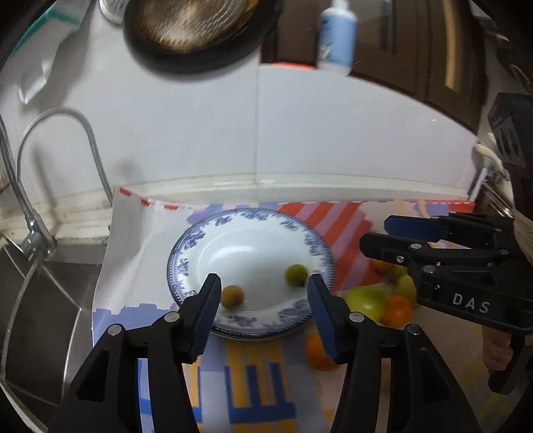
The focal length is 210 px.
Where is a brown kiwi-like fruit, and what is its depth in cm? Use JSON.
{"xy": [232, 296], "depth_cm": 20.9}
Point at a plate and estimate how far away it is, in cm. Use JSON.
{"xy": [249, 245], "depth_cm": 29.5}
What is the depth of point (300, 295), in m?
0.228
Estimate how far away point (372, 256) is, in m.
0.126
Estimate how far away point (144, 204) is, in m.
0.300
